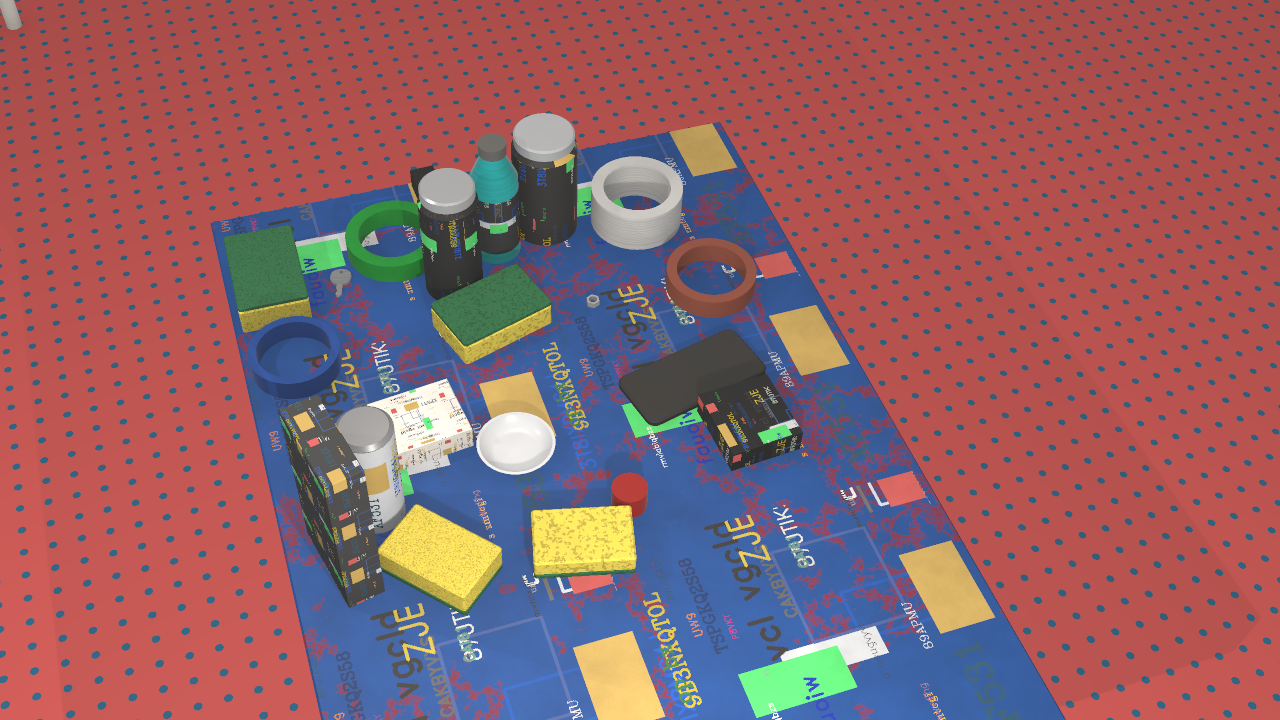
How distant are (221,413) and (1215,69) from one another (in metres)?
2.002

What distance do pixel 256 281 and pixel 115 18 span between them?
1579 millimetres

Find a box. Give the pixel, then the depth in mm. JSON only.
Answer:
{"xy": [427, 423], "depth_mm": 1442}

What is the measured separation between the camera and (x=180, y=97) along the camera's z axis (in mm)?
2724

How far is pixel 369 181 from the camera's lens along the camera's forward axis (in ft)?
8.509

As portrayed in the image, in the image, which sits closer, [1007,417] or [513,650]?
[513,650]

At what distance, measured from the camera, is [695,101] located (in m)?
2.773

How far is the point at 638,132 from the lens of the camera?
2.708 meters

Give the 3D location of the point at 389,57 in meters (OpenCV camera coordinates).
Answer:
(-0.482, -0.582, 2.825)

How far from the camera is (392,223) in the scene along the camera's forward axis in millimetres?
1661

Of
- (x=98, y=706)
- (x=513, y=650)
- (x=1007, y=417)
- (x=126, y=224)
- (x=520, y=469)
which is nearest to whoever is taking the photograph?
(x=513, y=650)

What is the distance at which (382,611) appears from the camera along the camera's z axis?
1334mm

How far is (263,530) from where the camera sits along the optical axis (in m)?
2.104

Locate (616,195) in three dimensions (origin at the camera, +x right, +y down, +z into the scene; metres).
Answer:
(-0.027, -0.190, 1.700)

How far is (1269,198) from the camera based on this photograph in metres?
2.653

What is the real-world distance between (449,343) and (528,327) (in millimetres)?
85

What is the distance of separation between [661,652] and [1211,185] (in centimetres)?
179.1

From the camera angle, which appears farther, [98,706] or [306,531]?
[98,706]
